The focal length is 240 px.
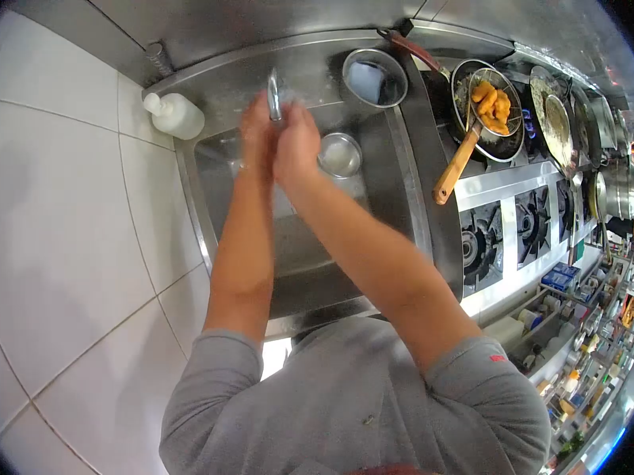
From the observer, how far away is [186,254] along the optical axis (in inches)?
19.43

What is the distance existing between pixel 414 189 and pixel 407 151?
4.13 inches

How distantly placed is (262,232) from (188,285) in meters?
0.223

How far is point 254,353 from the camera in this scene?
28.0cm

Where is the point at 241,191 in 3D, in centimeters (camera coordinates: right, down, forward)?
(-12.1, -7.4, 37.5)

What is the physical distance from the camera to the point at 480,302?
1.838m

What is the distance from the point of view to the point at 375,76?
0.497 meters

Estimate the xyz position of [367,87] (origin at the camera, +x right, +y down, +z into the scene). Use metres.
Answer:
(0.125, -0.358, 0.495)

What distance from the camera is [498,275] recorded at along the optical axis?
28.20 inches

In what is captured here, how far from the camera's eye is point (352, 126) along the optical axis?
82.4 centimetres

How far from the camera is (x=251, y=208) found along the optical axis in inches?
14.87

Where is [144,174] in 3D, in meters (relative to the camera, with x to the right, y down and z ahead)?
(-0.325, -0.120, 0.364)

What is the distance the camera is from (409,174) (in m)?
0.594

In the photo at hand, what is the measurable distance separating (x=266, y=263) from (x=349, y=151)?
624mm

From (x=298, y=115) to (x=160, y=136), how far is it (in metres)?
0.346

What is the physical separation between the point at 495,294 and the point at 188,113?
256.7 centimetres

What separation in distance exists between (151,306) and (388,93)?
2.210ft

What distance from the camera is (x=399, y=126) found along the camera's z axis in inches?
22.53
